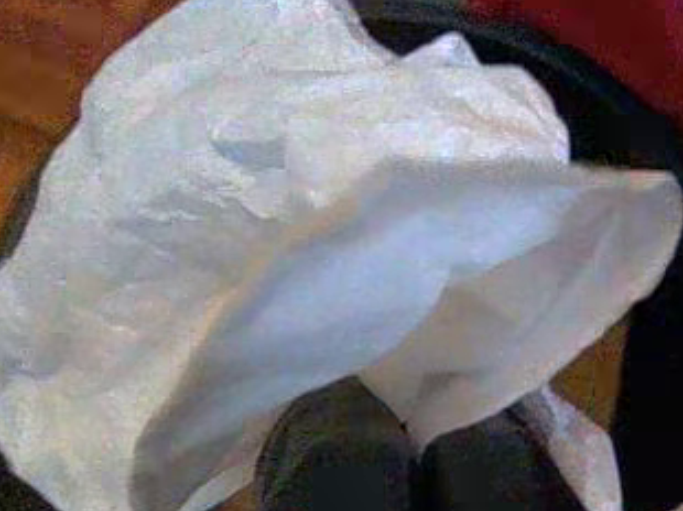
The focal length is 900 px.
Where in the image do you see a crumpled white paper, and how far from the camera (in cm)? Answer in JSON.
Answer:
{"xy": [320, 305], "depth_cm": 8.1}

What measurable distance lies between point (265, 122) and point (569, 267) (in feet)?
0.116

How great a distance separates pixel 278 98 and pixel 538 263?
1.37 inches

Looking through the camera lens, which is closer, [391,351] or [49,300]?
[391,351]

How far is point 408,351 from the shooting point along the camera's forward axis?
0.082m

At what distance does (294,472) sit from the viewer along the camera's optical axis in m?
0.067

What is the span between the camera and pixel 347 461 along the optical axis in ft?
0.218

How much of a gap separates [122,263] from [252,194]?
0.059 feet

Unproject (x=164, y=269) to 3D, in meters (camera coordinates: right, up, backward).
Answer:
(-0.019, -0.002, -0.098)

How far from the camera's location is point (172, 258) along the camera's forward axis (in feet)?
0.320

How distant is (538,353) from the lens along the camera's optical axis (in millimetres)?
81

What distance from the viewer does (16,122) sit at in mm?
658

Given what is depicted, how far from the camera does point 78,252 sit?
0.103 m

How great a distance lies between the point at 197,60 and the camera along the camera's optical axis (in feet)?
0.364

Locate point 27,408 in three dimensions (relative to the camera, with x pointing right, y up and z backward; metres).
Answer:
(-0.041, -0.020, -0.116)

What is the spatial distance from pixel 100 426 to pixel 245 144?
39mm

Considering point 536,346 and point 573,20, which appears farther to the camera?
point 573,20

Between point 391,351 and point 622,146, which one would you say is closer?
point 391,351
